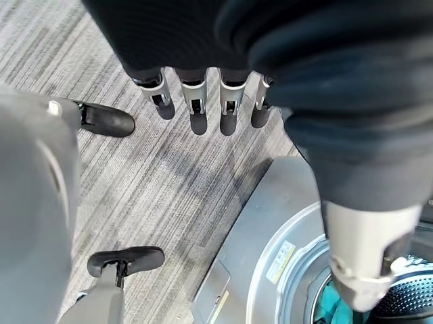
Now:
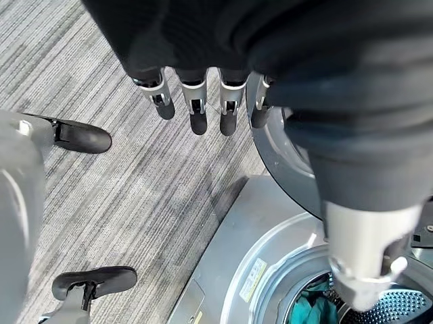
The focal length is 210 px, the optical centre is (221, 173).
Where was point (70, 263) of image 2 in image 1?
[102, 243]
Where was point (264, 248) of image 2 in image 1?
[292, 230]
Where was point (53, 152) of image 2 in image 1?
[81, 136]
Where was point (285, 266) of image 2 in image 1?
[316, 249]
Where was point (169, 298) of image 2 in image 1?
[195, 277]
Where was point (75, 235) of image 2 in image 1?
[105, 217]
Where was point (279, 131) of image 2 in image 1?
hidden
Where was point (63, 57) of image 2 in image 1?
[84, 38]
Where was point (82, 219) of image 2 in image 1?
[111, 202]
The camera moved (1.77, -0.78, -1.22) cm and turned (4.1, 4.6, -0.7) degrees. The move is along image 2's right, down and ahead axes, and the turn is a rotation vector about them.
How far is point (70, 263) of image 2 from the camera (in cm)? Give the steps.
Match in image 1: (102, 243)
Lens distortion: small
Without the rotation = (102, 243) rotated by (-4.1, -4.6, 0.7) degrees = (74, 263)
Disparity in x = 74 - 70 = 4 px, too small to triangulate
Depth by eye ~ 49.1 cm
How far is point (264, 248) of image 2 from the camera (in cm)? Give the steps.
Match in image 1: (292, 230)
Lens distortion: small
Without the rotation = (292, 230) rotated by (-4.1, -4.6, 0.7) degrees = (274, 246)
Disparity in x = 274 - 264 = 10 px
Pixels from centre = 274 - 221 = 53 px
Depth = (focal length * move right - pixels from centre * move ahead) / disparity = (210 * 1.77 - 53 * (-1.22)) / 10 = (371.7 - (-64.66)) / 10 = 436.36 / 10 = 43.6 cm
